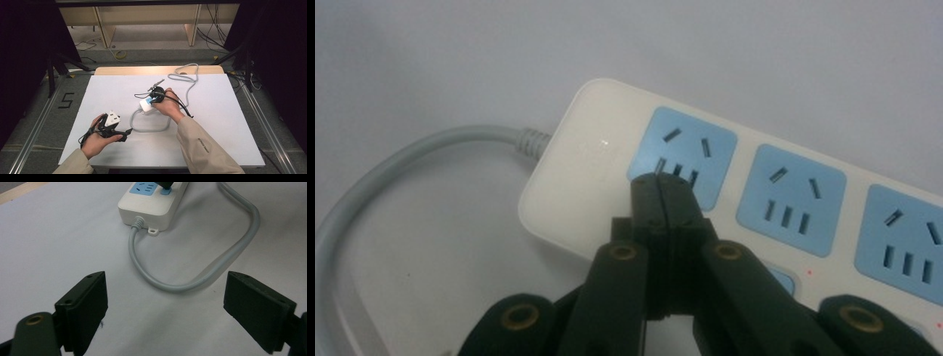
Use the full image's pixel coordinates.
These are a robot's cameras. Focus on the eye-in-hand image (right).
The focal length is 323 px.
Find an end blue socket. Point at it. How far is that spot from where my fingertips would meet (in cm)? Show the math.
Where the fingertips would meet: pixel (653, 197), depth ~ 11.2 cm
End blue socket: pixel (686, 152), depth ~ 12.3 cm
Ahead = object depth - fingertip depth = 12.3 - 11.2 = 1.1 cm
Right of the fingertips ~ 1.3 cm
Down from the fingertips ~ -1.6 cm
Total distance = sqrt(ahead**2 + right**2 + down**2) = sqrt(1.1**2 + 1.3**2 + (-1.6)**2) = 2.3 cm
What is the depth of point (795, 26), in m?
0.18
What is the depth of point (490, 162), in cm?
15.4
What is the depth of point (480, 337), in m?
0.05
